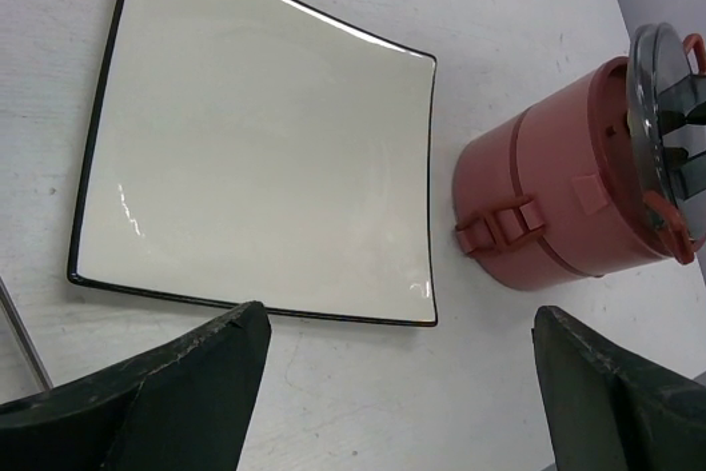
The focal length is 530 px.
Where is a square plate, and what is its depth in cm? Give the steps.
Position in the image: (256, 159)
Endpoints: (94, 104), (429, 152)
Span in pixels = √((429 − 94)² + (152 − 104)²) = 338 px
Physical span ≈ 21.7 cm
Distance from the camera = focal length × physical span / span in pixels = 530 × 21.7 / 338 = 34.0 cm
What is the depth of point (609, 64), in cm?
34.3
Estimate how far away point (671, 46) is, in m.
0.334
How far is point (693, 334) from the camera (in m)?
0.612
